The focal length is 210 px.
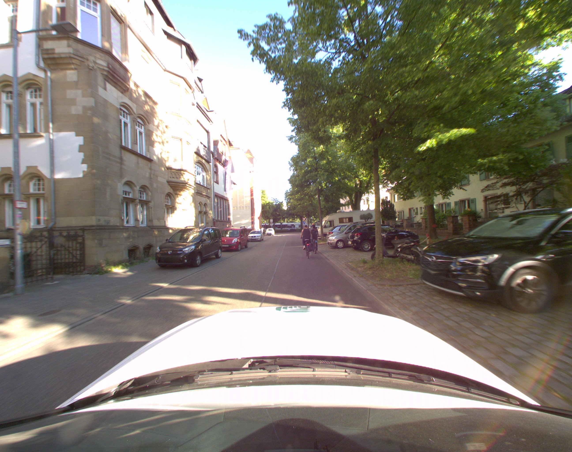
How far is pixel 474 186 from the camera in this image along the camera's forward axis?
747 inches

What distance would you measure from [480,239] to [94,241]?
466 inches

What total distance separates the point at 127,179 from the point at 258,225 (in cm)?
3939

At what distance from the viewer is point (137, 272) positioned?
8.49m

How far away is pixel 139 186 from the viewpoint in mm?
10691

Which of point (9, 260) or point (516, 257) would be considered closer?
point (516, 257)

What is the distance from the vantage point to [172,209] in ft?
45.4

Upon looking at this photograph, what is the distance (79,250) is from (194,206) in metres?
9.34

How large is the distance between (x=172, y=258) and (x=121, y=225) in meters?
3.10

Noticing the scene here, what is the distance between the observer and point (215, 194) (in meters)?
22.2

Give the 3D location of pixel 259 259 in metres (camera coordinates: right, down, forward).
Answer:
(-1.56, 1.75, 11.01)

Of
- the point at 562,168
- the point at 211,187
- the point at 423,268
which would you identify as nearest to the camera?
the point at 423,268

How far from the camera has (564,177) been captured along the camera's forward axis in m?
9.40

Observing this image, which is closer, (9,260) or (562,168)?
(9,260)

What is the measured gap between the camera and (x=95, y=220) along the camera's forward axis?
8.28 metres

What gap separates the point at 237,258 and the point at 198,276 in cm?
461

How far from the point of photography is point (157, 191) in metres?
12.1

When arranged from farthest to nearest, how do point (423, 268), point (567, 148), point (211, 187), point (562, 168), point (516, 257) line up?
point (211, 187), point (567, 148), point (562, 168), point (423, 268), point (516, 257)

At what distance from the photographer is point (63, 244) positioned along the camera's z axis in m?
8.13

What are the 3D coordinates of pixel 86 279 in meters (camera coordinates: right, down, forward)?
(-7.16, 1.89, 7.54)

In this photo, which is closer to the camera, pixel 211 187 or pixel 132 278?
pixel 132 278

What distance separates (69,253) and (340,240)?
1341cm

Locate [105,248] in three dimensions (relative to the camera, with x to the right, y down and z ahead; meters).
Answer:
(-7.33, 0.93, 8.49)
